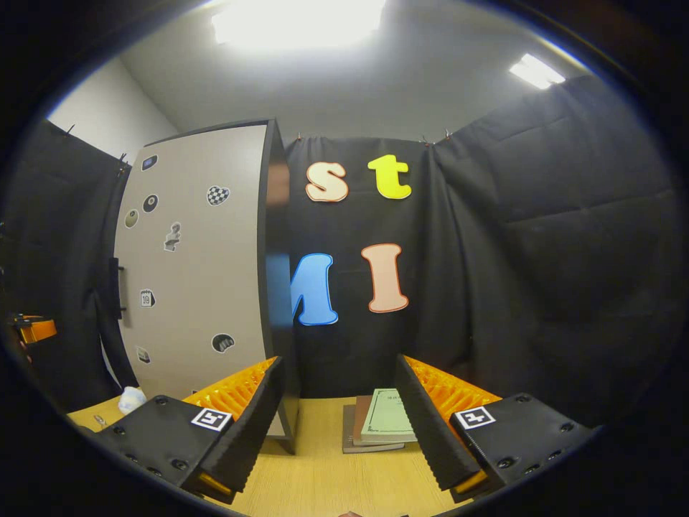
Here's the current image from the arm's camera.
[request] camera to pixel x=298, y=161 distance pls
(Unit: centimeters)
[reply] The depth is 108.2 cm.
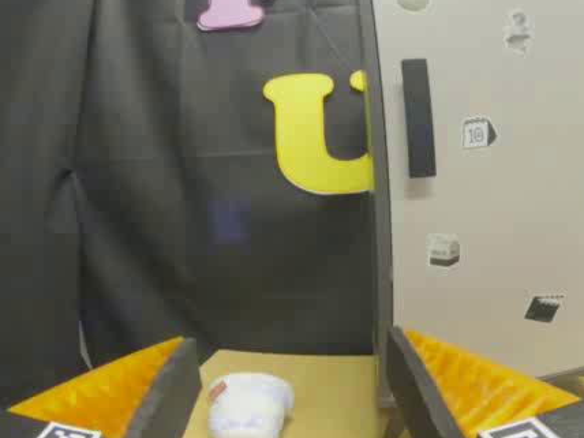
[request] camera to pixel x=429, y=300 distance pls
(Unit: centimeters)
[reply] The depth is 48.6 cm.
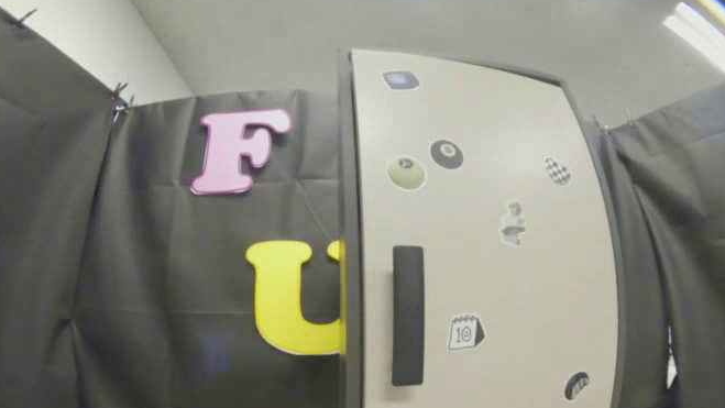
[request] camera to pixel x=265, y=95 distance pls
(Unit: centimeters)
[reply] The depth is 115.9 cm.
